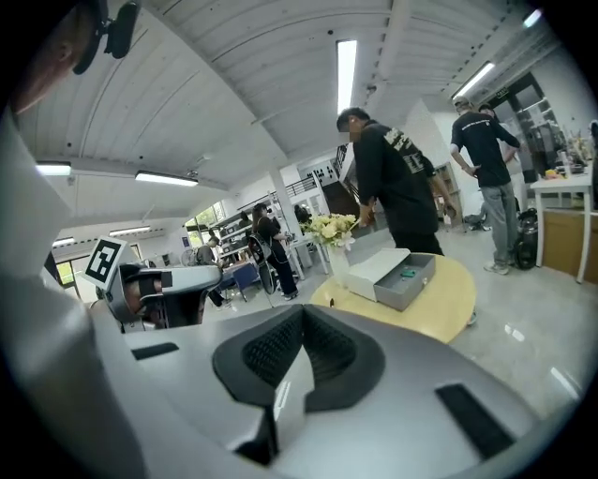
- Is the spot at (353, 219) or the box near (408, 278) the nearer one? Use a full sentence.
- Of the spot at (353, 219) and the box near (408, 278), the lower depth value goes to the box near (408, 278).
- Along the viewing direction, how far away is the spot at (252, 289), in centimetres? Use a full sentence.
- The camera is separated from the spot at (252, 289) by 318.8cm.
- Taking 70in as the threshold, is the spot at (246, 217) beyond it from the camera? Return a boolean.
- True
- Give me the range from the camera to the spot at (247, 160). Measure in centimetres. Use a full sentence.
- In this image, the depth of the spot at (247, 160) is roughly 292.8cm.
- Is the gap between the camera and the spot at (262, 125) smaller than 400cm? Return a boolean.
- True
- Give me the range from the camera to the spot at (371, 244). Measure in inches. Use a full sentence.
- The spot at (371, 244) has a depth from the camera of 126.4in.
